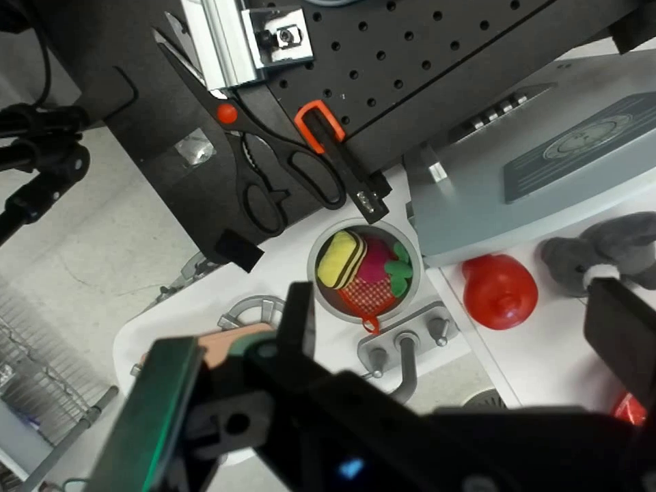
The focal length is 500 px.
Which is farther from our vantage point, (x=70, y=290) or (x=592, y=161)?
(x=70, y=290)

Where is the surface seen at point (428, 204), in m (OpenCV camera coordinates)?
(0.082, -0.034, 0.403)

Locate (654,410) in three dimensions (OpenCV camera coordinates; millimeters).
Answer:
(57, 29, 84)

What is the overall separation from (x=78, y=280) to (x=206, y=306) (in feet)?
2.321

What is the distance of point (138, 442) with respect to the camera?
0.088 m

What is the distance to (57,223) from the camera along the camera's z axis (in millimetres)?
1286

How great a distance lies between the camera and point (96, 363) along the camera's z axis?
1.391 m

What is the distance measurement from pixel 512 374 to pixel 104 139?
113.2cm

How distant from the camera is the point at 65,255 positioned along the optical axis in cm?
131.0

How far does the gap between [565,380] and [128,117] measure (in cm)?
40.1

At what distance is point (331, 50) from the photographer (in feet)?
1.276

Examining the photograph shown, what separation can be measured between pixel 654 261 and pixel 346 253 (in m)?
0.472

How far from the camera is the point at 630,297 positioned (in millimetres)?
135

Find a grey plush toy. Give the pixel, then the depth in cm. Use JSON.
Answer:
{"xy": [600, 252], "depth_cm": 26.3}

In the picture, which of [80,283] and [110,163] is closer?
[110,163]

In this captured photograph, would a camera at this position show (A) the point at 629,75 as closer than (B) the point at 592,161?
No

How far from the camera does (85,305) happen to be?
134.6 centimetres

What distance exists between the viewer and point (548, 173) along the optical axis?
0.299 meters
